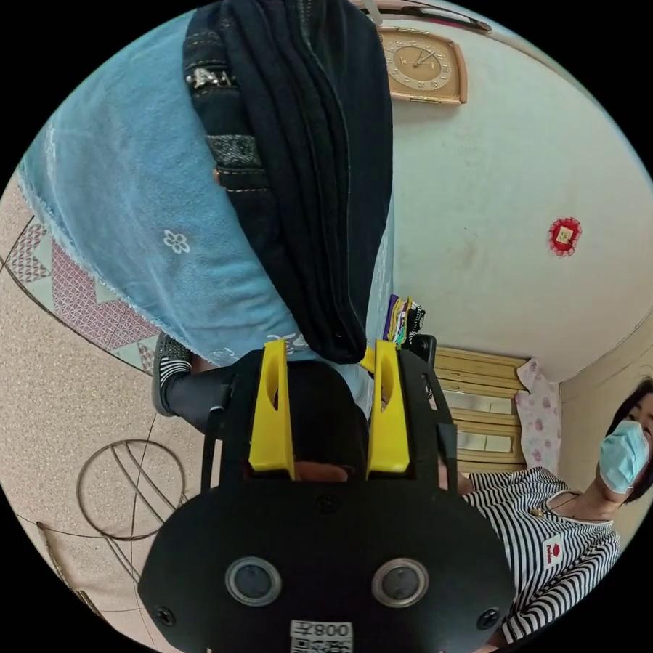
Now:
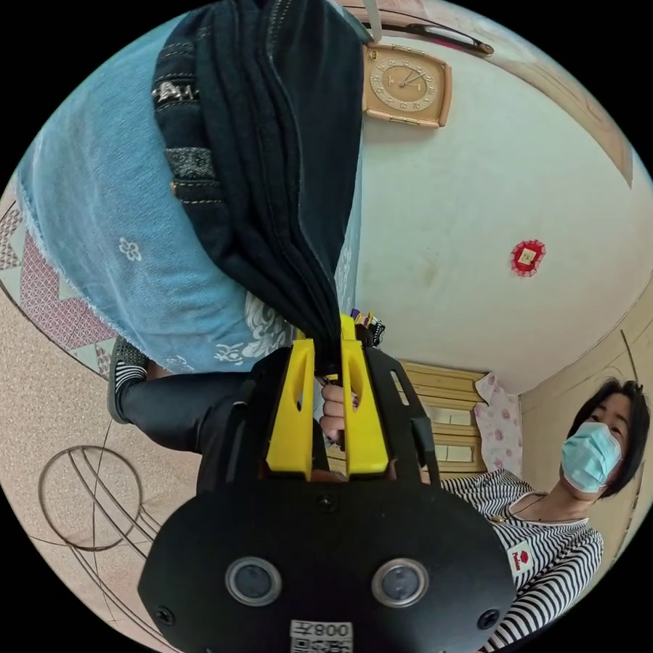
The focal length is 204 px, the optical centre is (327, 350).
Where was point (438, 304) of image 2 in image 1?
[478, 286]
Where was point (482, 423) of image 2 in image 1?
[523, 412]
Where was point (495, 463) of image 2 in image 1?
[533, 454]
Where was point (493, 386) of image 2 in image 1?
[535, 372]
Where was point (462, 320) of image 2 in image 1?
[503, 303]
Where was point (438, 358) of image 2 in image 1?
[479, 343]
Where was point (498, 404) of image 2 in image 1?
[539, 393]
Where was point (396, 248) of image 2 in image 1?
[431, 229]
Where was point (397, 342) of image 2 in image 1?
[438, 326]
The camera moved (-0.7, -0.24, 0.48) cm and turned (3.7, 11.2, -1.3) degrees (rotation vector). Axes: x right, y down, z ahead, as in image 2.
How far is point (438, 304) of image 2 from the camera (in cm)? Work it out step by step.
Same point in image 1: (478, 286)
Lens distortion: too large to triangulate
Depth by eye ≈ 176.1 cm
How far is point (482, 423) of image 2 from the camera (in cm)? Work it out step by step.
Same point in image 1: (523, 412)
Lens distortion: too large to triangulate
Depth by eye ≈ 217.7 cm
